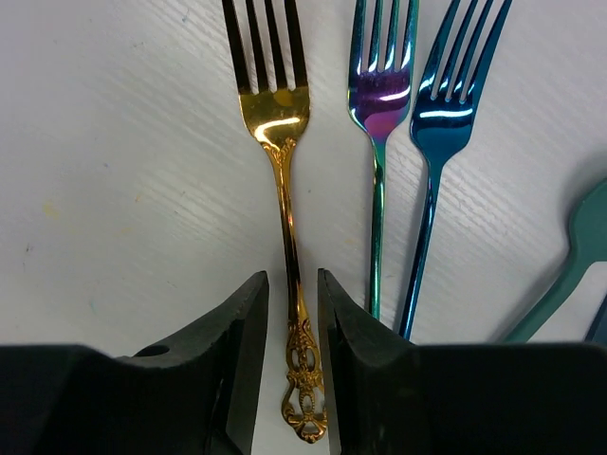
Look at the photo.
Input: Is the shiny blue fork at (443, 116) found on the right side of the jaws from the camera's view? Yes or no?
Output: Yes
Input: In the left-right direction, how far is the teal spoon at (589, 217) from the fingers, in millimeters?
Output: 116 millimeters to the right
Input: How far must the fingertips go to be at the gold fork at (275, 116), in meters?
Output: 0.063 meters
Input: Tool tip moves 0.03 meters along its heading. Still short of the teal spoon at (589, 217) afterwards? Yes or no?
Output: No
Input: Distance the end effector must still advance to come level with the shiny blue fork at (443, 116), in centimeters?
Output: 4.1 centimeters
